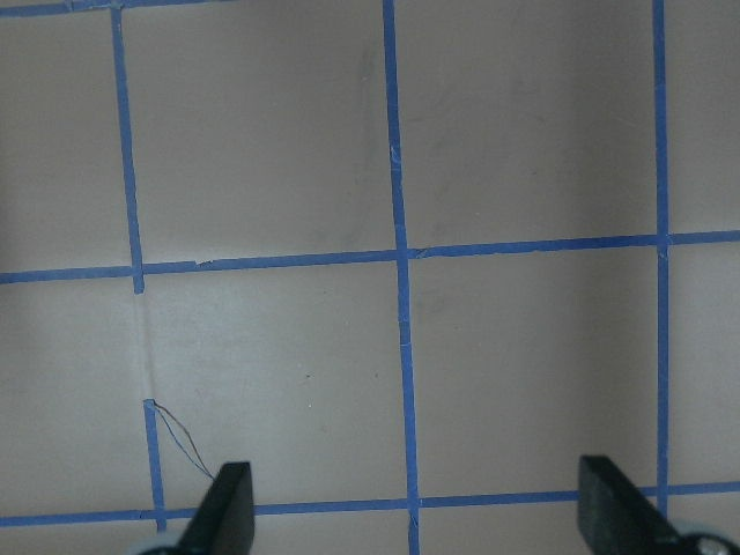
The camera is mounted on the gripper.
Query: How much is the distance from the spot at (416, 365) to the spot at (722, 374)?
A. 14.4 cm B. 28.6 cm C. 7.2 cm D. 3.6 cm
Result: B. 28.6 cm
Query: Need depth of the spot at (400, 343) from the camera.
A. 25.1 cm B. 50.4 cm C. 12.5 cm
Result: B. 50.4 cm
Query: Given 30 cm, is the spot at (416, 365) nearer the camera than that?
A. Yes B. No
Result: B. No
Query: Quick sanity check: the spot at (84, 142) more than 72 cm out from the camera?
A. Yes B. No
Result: B. No
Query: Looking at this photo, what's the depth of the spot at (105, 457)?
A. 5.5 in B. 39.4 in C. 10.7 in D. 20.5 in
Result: D. 20.5 in
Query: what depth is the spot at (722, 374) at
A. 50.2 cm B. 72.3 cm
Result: A. 50.2 cm
